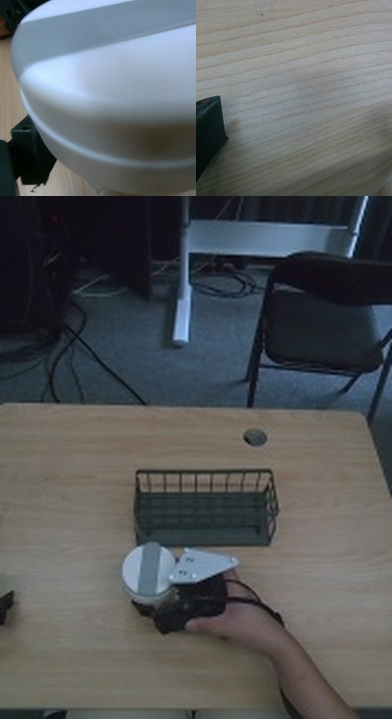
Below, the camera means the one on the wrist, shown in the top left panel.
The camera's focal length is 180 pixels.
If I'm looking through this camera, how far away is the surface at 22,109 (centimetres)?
19.4 centimetres.
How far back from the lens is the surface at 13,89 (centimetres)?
21.9 centimetres.
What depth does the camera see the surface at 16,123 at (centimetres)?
18.3 centimetres.
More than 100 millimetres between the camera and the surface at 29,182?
No.
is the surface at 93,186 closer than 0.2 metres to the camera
Yes.
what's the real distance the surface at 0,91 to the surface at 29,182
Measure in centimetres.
17.0 centimetres.
